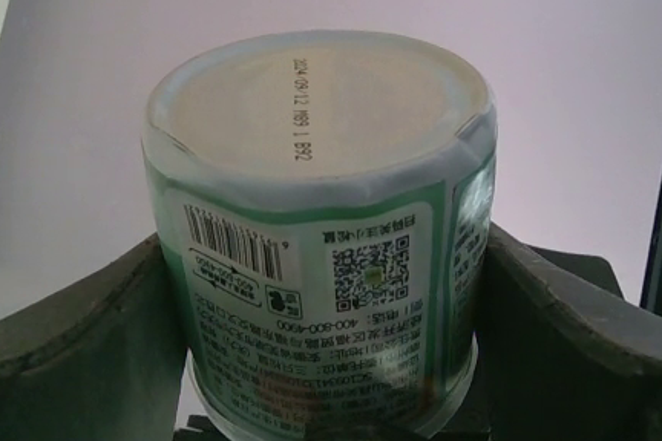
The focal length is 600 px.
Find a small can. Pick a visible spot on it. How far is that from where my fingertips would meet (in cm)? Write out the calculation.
Where the fingertips would meet: pixel (331, 232), depth ≈ 14.9 cm
Small can: pixel (321, 163), depth ≈ 9.0 cm
Forward = object depth − fingertip depth = 9.0 − 14.9 = -5.9 cm
Right of the fingertips ≈ -0.1 cm
Down from the fingertips ≈ -1.8 cm
Straight-line distance = √(forward² + right² + down²) = √((-5.9)² + (-0.1)² + (-1.8)²) = 6.2 cm
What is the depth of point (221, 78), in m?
0.116
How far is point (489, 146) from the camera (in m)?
0.097
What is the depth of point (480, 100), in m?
0.104
